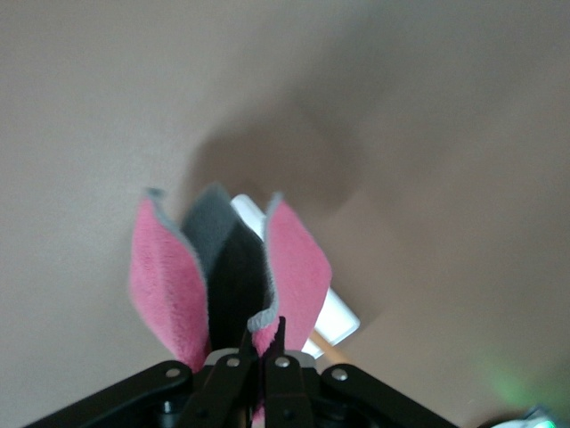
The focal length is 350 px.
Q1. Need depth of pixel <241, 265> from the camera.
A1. It's about 8.4 in away.

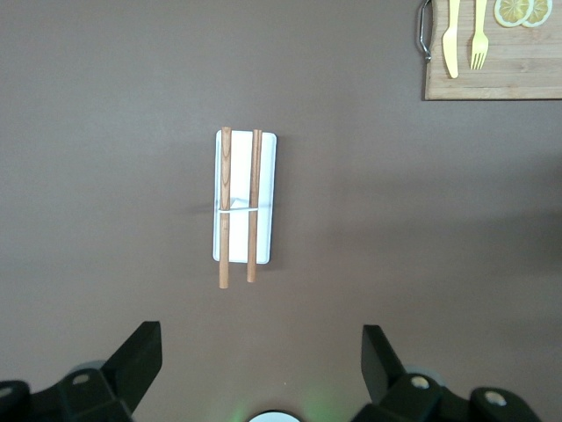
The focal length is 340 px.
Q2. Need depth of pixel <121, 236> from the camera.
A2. It's about 24.9 in away.

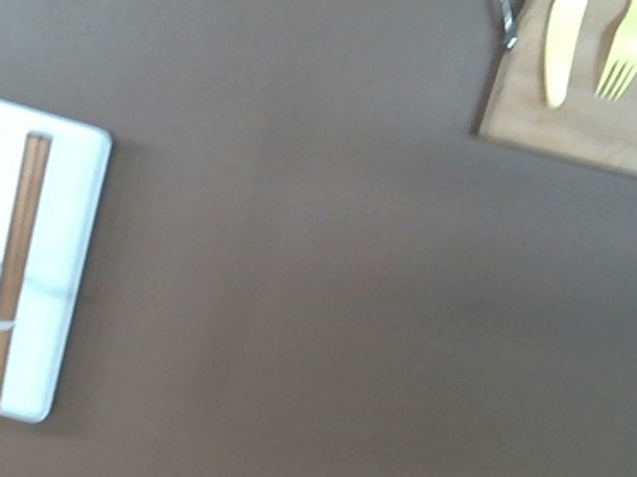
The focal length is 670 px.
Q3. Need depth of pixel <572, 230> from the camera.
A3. It's about 21.2 in away.

